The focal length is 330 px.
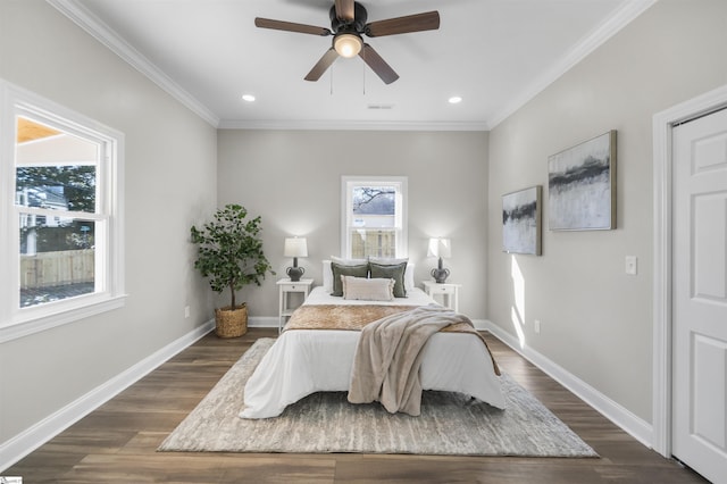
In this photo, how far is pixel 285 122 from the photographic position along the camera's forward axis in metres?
4.64

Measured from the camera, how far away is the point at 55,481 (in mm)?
1770

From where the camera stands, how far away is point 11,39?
1912mm

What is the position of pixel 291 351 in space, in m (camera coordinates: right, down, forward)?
(-0.53, 0.81, 2.46)

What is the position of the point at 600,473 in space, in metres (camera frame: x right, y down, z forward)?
(1.34, 1.30, 1.88)

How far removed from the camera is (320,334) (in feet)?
8.28

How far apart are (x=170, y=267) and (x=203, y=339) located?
112 cm

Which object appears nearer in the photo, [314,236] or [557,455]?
[557,455]

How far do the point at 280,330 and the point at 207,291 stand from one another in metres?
1.13

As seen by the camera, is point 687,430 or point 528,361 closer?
point 687,430

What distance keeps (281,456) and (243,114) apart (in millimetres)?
3991

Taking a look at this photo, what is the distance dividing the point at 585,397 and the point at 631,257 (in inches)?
47.8

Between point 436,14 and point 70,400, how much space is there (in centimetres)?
350

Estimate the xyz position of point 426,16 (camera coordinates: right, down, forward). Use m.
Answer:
(0.39, -1.39, 2.05)

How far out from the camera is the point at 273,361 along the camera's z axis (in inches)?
99.5

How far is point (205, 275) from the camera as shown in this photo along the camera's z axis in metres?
4.12

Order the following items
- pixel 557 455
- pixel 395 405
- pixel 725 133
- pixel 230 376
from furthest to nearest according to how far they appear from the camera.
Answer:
pixel 230 376, pixel 395 405, pixel 557 455, pixel 725 133

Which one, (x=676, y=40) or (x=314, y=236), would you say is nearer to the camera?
(x=676, y=40)

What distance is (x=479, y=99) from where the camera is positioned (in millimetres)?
3881

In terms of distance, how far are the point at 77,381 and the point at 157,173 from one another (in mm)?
1924

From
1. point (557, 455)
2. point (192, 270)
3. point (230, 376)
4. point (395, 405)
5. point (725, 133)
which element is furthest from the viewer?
point (192, 270)

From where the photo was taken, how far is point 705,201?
1791mm

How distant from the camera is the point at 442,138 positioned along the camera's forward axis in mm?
4711
